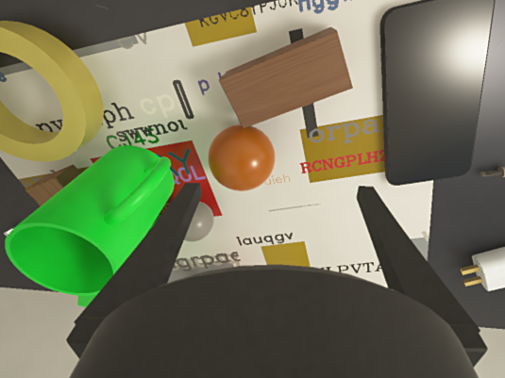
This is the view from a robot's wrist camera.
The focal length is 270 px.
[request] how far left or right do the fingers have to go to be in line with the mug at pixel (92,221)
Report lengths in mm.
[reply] 123 mm left
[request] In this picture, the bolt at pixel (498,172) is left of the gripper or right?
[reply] right
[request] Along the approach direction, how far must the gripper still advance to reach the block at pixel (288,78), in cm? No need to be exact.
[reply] 9 cm
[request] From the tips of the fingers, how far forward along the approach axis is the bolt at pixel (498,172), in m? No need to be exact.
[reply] 0.11 m
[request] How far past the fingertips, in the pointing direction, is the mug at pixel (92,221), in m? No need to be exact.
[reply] 0.03 m
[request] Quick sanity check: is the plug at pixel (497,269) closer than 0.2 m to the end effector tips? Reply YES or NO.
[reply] NO
